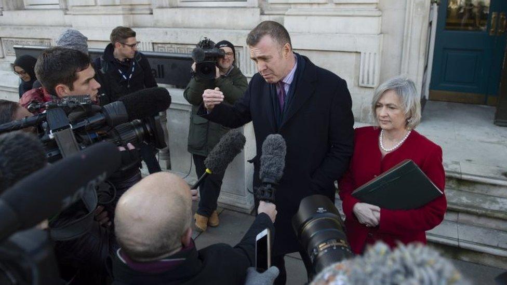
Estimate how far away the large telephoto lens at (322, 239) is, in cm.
154.6
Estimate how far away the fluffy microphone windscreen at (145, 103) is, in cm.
214.6
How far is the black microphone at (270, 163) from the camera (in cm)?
197.5
